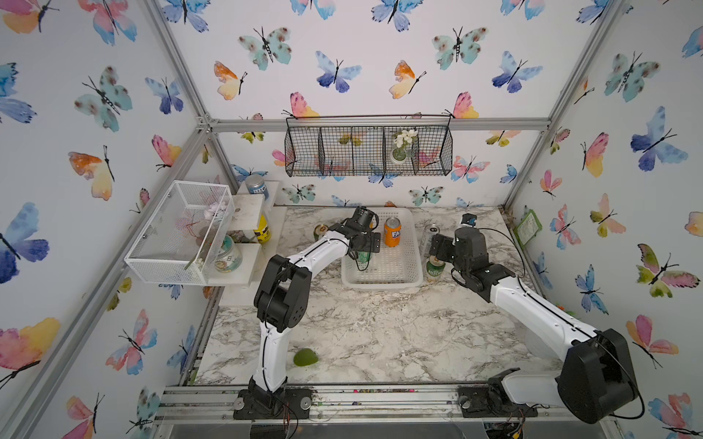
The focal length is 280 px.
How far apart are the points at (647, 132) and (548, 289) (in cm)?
57.6
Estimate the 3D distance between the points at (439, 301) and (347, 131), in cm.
66.9
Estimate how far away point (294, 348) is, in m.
0.852
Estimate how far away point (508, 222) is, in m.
1.199
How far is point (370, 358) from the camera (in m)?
0.834
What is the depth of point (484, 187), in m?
1.173
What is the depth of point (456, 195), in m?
1.200
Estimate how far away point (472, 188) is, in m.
1.175
